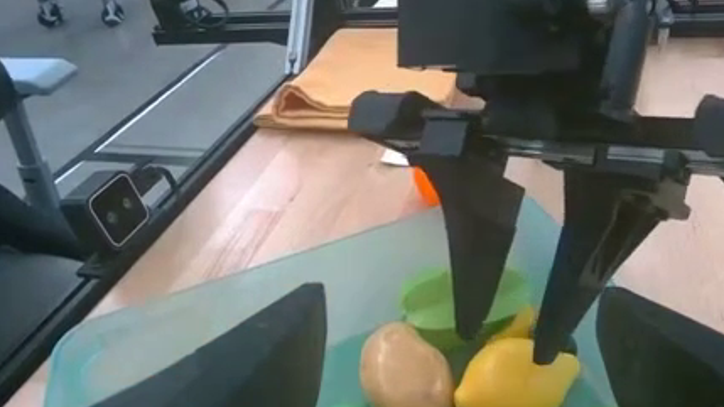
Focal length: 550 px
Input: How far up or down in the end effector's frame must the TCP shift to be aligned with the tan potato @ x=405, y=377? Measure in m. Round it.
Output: 0.10 meters down
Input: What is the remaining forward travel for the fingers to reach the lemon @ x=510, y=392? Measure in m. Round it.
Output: 0.11 meters
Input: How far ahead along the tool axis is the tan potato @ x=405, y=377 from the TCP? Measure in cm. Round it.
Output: 12 centimeters
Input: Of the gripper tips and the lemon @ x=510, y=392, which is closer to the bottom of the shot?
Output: The lemon @ x=510, y=392
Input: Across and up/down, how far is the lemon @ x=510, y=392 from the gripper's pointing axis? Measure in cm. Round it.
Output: 3 centimeters right; 10 centimeters down
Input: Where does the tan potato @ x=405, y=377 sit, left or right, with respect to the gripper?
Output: Left
